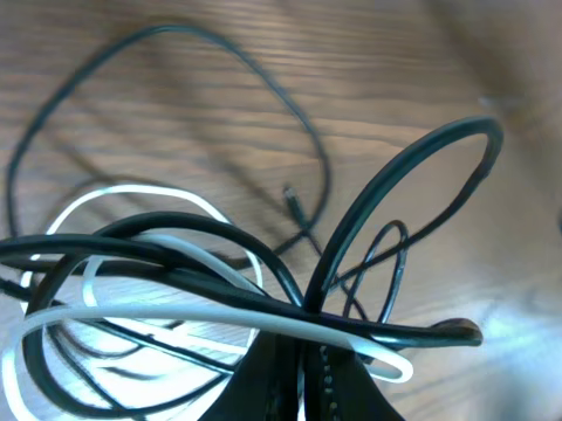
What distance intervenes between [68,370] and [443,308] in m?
0.33

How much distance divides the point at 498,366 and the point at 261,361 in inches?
18.21

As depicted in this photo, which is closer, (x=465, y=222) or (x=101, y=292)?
(x=101, y=292)

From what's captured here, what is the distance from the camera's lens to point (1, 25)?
227 millimetres

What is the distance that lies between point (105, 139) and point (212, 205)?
0.08 meters

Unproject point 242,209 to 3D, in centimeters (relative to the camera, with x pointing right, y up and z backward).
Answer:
(-2.9, 0.0, -29.2)

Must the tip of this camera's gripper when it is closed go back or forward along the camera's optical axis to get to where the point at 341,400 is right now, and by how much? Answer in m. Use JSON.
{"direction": "back", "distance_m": 0.034}

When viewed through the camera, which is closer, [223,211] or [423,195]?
[223,211]

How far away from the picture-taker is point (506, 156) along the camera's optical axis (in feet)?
1.36

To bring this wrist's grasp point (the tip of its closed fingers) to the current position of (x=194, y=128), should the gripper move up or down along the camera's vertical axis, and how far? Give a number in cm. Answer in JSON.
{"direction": "up", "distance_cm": 9.3}

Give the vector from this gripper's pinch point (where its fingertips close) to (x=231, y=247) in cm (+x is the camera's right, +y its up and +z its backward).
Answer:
(-4.1, 0.6, -19.1)

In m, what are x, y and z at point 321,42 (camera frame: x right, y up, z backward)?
(0.034, 0.139, -0.313)

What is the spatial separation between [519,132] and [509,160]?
3.6 cm

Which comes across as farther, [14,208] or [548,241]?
[548,241]

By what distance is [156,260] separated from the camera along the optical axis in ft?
0.32

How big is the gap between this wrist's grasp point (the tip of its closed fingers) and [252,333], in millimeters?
213

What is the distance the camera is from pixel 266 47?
0.29 m

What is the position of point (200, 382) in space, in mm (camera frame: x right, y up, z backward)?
(-59, -128, -284)

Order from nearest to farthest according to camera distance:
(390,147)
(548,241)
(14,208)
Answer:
1. (14,208)
2. (390,147)
3. (548,241)

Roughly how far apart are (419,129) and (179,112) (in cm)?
22.5

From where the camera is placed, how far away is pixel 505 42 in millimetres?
408

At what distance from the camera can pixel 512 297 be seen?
431 mm

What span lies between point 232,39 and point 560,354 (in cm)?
55.1

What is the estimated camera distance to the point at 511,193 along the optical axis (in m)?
0.42

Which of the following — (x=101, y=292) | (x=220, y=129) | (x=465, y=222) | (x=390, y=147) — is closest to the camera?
(x=101, y=292)

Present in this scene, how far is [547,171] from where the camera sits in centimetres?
44.9

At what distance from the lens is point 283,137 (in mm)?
303
